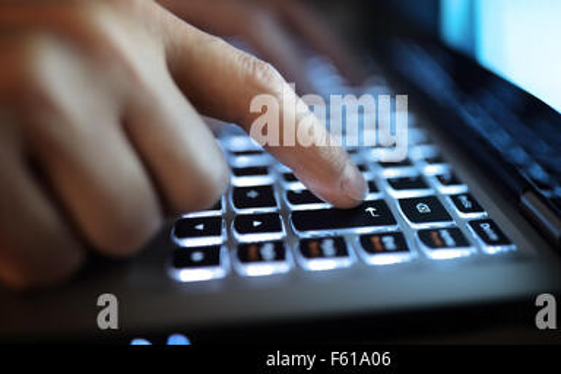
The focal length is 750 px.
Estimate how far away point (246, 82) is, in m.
0.242
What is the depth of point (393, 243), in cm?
23.7
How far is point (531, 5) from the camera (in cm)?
28.9
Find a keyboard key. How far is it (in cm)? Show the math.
Position in the image: (344, 218)
Edge pixels: (291, 221), (392, 214)
Apparent size = sqrt((392 - 291)**2 + (221 - 214)**2) = 101 px
Physical size ~ 3.4 cm
Depth = focal length * physical size / apparent size = 750 * 3.4 / 101 = 25.2 cm
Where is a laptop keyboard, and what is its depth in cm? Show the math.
Position in the image: (326, 230)
Edge pixels: (171, 233), (481, 206)
Apparent size = sqrt((481 - 171)**2 + (233 - 206)**2) = 311 px
Physical size ~ 10.2 cm
Depth = focal length * physical size / apparent size = 750 * 10.2 / 311 = 24.6 cm
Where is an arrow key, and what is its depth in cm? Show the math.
Position in the image: (257, 227)
Edge pixels: (233, 228), (282, 225)
Apparent size = sqrt((282 - 233)**2 + (228 - 225)**2) = 49 px
Physical size ~ 1.6 cm
Depth = focal length * physical size / apparent size = 750 * 1.6 / 49 = 24.5 cm
